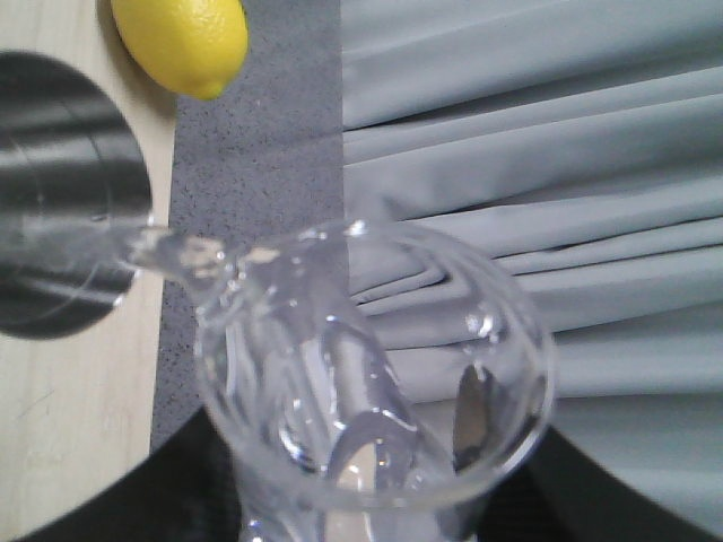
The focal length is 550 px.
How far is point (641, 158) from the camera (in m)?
0.566
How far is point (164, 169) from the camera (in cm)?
33.3
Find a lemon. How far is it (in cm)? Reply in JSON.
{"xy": [189, 44], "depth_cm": 28.4}
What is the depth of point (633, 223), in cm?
53.5
